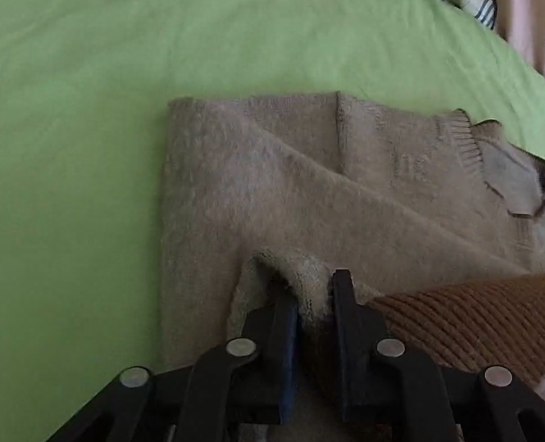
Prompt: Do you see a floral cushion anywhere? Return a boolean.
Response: false

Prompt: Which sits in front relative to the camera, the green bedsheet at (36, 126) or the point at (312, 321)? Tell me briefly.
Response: The point at (312, 321), it seems.

